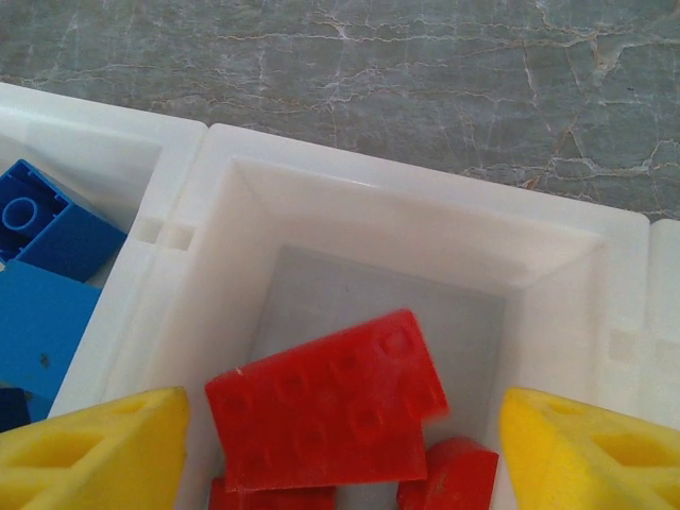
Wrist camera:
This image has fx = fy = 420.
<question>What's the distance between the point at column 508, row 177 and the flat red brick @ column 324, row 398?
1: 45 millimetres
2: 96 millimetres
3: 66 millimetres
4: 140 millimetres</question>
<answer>4</answer>
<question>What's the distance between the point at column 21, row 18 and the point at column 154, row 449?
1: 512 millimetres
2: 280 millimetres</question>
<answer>2</answer>
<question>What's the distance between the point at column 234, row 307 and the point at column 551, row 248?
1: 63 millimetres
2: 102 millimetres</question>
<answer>2</answer>
